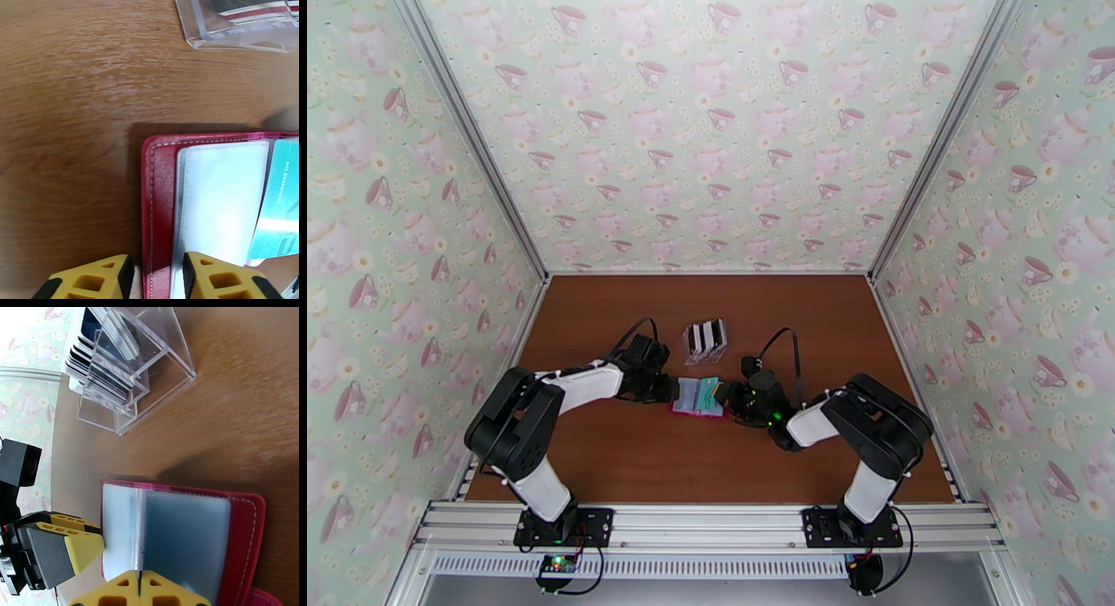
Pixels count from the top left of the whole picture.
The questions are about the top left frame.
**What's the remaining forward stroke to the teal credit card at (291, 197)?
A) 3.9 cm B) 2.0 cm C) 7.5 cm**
B

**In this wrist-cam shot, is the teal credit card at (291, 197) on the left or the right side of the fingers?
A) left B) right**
B

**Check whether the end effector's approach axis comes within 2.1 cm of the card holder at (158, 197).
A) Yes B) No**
B

